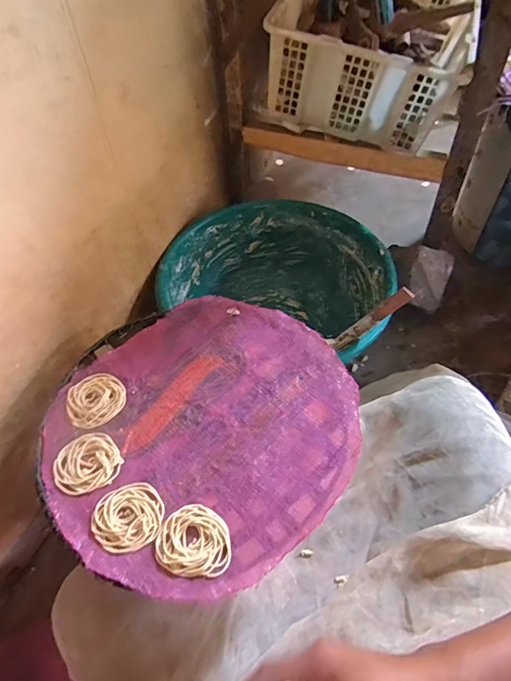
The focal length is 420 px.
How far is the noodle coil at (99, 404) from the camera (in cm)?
53.8
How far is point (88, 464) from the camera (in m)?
0.481
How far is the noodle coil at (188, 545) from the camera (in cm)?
42.2
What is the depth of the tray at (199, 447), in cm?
50.9
